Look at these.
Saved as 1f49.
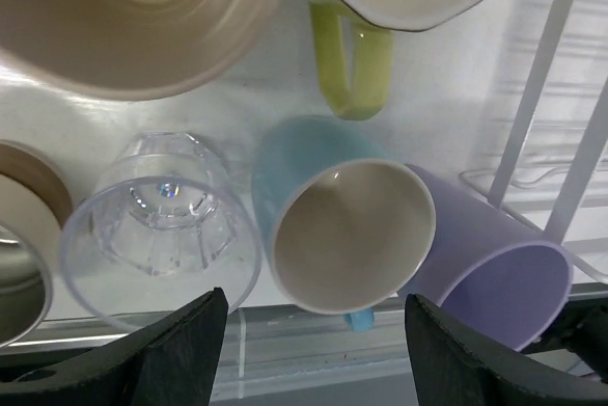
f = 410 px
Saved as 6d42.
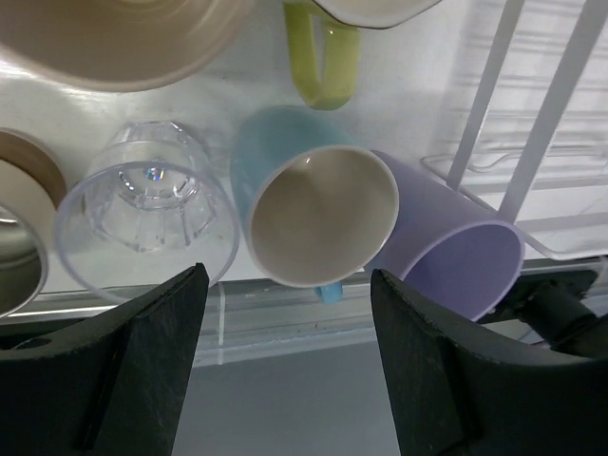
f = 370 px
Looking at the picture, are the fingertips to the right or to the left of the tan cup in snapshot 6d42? right
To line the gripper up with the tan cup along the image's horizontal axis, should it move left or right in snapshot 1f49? left
